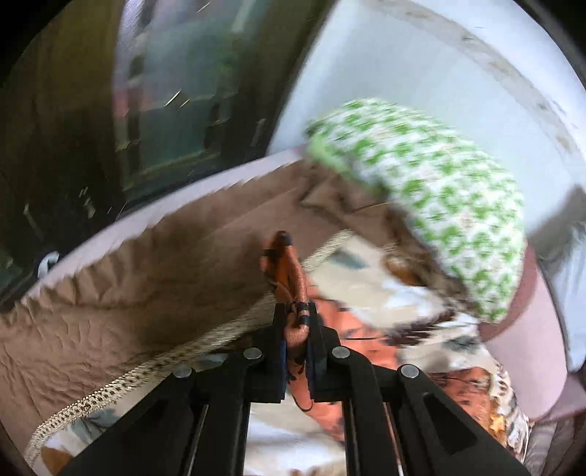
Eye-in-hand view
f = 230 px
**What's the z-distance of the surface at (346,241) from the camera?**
About 31.0 centimeters

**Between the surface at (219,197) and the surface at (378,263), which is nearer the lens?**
The surface at (219,197)

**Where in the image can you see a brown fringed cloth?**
(128,293)

